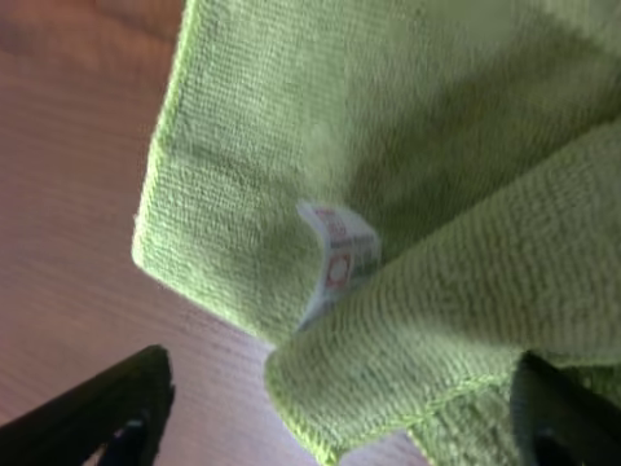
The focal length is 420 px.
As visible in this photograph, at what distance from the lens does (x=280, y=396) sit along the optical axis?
103 mm

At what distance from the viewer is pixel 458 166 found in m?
0.099

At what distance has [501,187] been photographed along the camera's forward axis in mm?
95

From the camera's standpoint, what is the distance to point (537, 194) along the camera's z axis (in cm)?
8.3

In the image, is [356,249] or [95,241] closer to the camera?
[356,249]

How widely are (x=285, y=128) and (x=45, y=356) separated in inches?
6.11

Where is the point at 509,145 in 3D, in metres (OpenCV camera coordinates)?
(0.046, -0.020, 0.093)

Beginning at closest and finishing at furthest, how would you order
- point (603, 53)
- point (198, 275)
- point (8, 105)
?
point (603, 53)
point (198, 275)
point (8, 105)

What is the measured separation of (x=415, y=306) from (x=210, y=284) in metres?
0.065

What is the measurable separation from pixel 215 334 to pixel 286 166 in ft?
0.220

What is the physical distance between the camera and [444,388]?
0.307ft

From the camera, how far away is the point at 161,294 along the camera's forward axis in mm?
153

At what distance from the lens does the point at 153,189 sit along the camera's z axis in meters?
0.127

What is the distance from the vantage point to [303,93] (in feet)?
0.359

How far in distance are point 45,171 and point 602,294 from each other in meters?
0.177

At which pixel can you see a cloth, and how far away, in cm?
(487, 154), 9.6 cm

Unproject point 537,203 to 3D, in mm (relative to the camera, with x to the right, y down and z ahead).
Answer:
(47, -6, 83)

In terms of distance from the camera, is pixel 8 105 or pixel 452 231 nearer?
pixel 452 231
